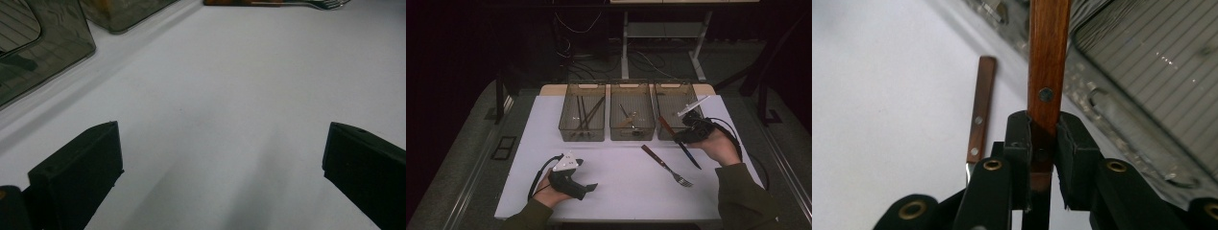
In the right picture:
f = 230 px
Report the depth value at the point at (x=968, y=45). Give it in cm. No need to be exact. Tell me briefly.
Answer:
Maybe 22 cm.
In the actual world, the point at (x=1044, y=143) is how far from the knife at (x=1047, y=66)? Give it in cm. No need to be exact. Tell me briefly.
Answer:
It's about 3 cm.
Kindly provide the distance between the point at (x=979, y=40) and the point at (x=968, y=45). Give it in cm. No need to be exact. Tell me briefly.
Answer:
About 1 cm apart.
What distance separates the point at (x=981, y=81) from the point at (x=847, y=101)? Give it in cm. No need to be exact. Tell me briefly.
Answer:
Best guess: 13 cm.
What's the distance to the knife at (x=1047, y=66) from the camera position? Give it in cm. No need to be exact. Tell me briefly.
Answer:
Maybe 8 cm.
